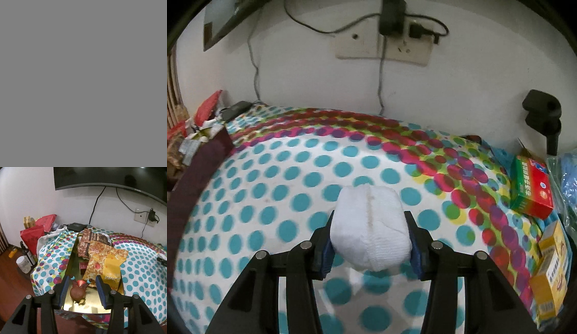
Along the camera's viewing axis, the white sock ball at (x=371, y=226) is 86mm out.
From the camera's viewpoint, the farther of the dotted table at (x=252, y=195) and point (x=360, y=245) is the dotted table at (x=252, y=195).
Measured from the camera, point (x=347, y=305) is 100mm away.
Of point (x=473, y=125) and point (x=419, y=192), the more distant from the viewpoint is point (x=473, y=125).
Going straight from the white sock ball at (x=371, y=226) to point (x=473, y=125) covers 270mm.
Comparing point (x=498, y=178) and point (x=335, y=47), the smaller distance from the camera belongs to point (x=498, y=178).
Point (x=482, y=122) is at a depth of 224mm.
